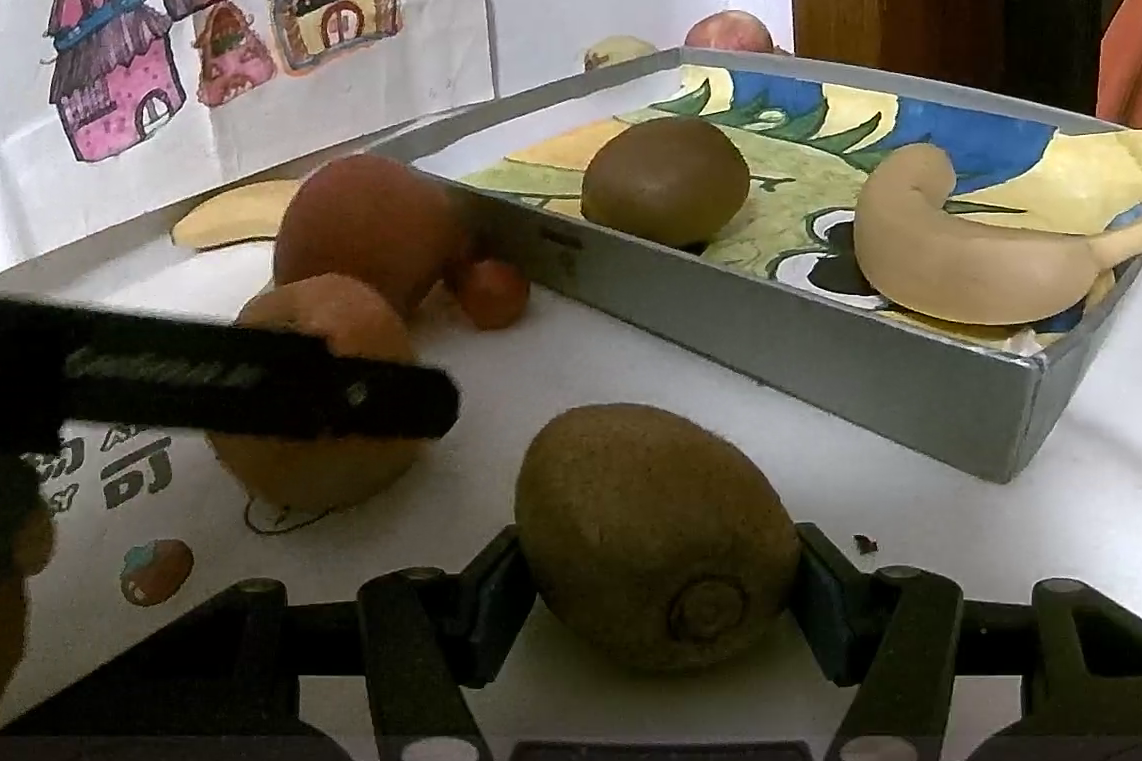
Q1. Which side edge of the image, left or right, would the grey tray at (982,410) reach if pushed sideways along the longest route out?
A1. Left.

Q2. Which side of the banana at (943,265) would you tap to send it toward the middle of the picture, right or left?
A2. Right.

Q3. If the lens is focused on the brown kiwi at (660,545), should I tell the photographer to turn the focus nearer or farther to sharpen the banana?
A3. Farther.

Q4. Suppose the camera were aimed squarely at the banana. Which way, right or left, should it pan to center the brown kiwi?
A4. Left.

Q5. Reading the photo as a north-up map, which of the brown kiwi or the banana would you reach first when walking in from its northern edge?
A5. The banana.

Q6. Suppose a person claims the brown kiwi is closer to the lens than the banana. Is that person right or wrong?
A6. Right.

